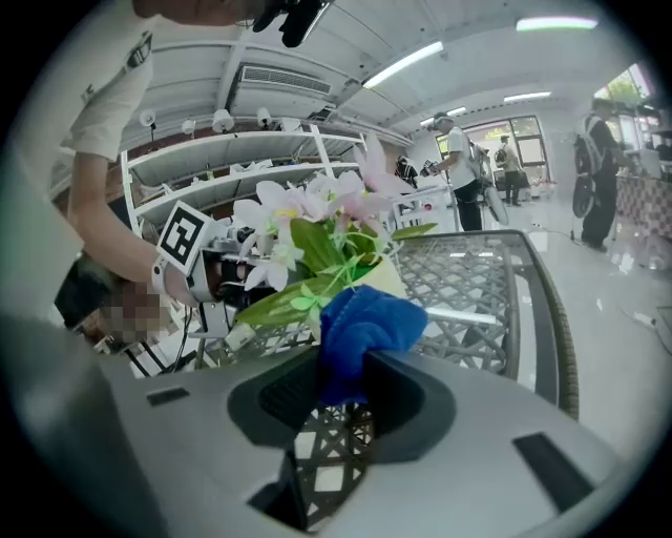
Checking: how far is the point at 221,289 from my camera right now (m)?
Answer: Around 0.153 m.
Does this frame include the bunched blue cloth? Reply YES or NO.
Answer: YES
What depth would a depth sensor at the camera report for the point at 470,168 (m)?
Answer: 1.089 m.
